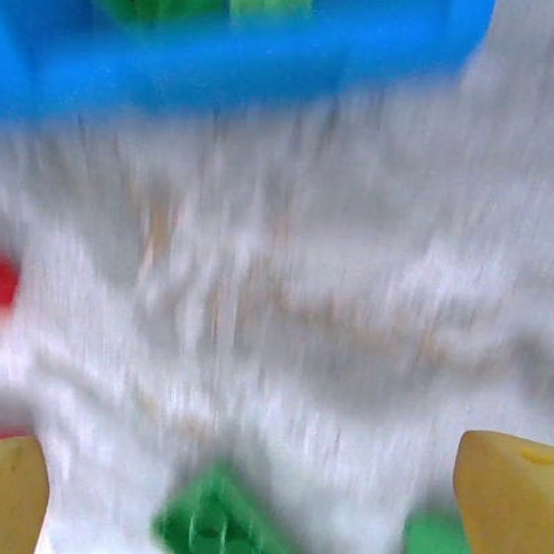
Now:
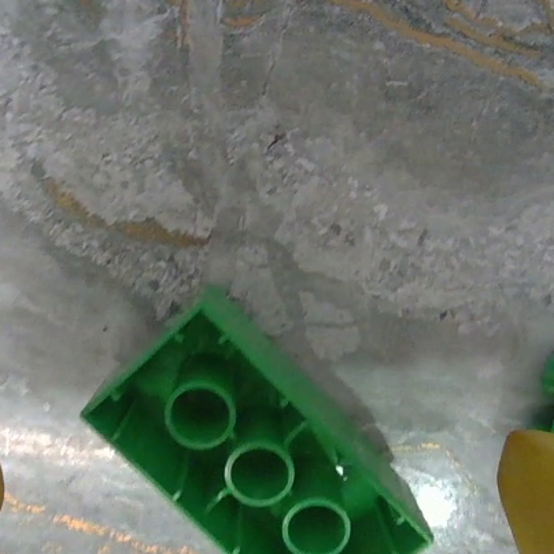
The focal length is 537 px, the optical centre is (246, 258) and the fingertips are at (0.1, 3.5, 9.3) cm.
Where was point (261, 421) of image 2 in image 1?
[240, 548]
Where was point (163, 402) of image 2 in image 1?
[188, 534]
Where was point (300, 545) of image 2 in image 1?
out of view
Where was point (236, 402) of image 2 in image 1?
[227, 536]
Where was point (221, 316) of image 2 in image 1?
[224, 484]
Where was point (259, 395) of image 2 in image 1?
[241, 532]
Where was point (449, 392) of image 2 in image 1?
[352, 539]
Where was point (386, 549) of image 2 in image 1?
out of view
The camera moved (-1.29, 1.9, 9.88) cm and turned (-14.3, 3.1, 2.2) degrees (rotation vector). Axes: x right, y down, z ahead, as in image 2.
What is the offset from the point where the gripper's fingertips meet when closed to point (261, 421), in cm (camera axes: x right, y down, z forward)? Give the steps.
In image 1: (240, 548)
Lens distortion: small
With the camera's turn undone = (240, 548) rotated by (14.3, -3.1, -2.2) degrees = (220, 393)
Disparity in x = 220 - 261 = -41 px
Pixels from centre = 220 - 246 = -26 px
Depth = (focal length × move right - pixels from centre × move ahead) / disparity = (537 × (-1.29) - (-26) × 9.88) / (-41) = (-692.73 - (-256.88)) / (-41) = -435.85 / (-41) = 10.6 cm
Right of the camera = (x - centre x) × depth / focal length = (261 - 246) × 10.6 / 537 = 0.3 cm
Down from the camera = (y - centre y) × depth / focal length = (421 - 258) × 10.6 / 537 = 3.2 cm
Offset = (right, down, depth) - fingertips = (0.3, 3.2, 10.6) - (0.1, 3.5, 9.3) = (0.2, -0.3, 1.3) cm
Is that point where the fingertips would close? maybe
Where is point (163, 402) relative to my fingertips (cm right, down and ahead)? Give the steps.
In image 1: (188, 534)
Lens distortion: small, but there's too little parallax to triangulate reliably
Estimated depth ≈ 11.0 cm
Right of the camera = (x - centre x) × depth / focal length = (163 - 246) × 11.0 / 537 = -1.7 cm
Down from the camera = (y - centre y) × depth / focal length = (402 - 258) × 11.0 / 537 = 2.9 cm
Offset = (right, down, depth) - fingertips = (-1.7, 2.9, 11.0) - (0.1, 3.5, 9.3) = (-1.8, -0.6, 1.7) cm
Is that point where the fingertips would close? no
